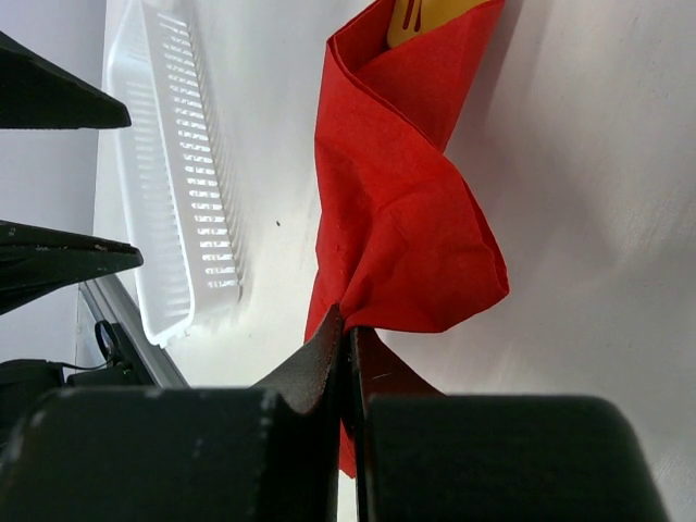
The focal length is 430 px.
distance from pixel (545,72) to the napkin at (408,234)? Tell me briefly.
=> Roughly 3.3 in.
Find the depth of the napkin at (408,234). Tell me briefly.
=> Roughly 5.0 in from the viewpoint.
Please tell me the depth of pixel (574,208) as seen from the camera. Tell me briefly.
=> Roughly 5.7 in.
